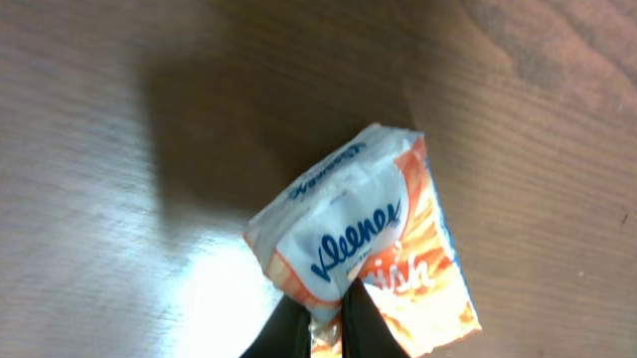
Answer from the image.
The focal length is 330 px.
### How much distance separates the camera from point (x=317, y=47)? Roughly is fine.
That's 95 mm.

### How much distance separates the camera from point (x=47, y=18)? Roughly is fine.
That's 78 mm.

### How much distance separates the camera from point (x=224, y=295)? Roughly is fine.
That's 113 mm.

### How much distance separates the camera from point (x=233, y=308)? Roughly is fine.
That's 116 mm.

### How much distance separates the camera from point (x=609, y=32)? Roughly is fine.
That's 117 mm.

